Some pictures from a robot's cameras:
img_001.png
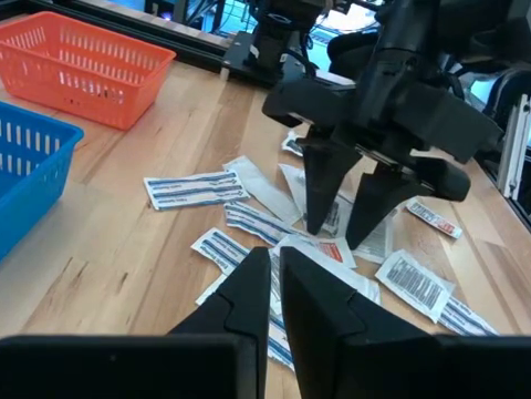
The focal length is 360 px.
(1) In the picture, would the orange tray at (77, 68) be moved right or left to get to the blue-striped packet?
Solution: Right
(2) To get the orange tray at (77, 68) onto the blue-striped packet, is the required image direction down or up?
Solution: Down
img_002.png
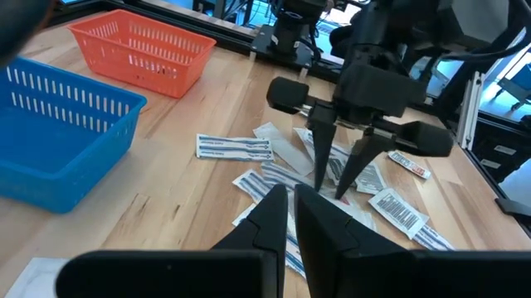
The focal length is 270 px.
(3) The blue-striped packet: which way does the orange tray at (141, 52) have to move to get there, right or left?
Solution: Right
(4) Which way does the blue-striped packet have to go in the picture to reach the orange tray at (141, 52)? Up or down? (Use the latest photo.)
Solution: Up
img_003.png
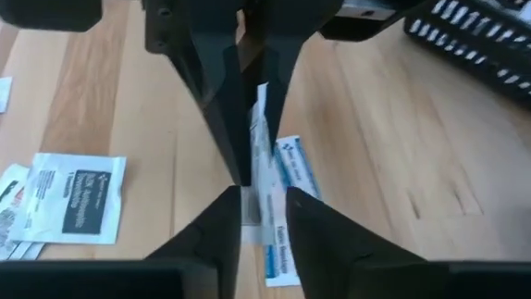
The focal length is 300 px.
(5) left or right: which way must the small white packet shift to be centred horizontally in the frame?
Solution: Right
